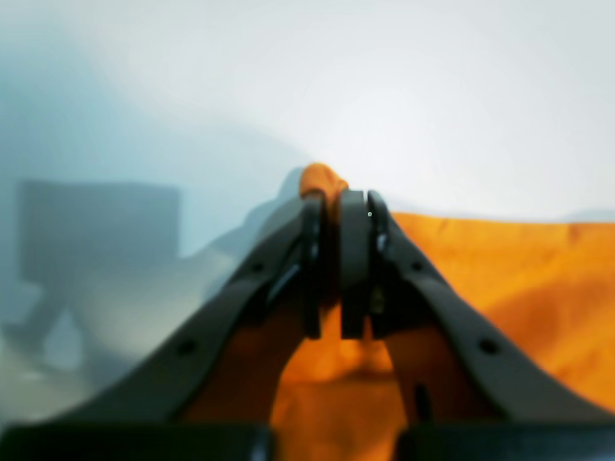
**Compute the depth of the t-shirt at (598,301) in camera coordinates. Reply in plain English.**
From the lens, the t-shirt at (598,301) is about 13.1 centimeters away.

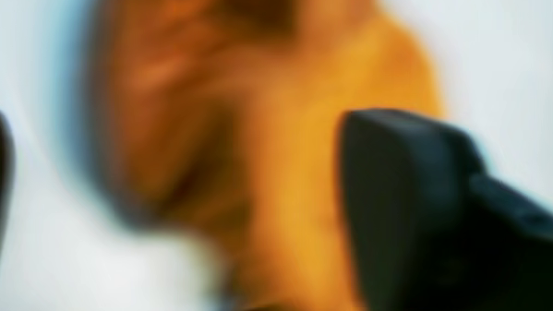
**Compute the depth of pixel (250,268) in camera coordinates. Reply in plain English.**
From the lens, pixel (250,268) is about 18.9 centimeters away.

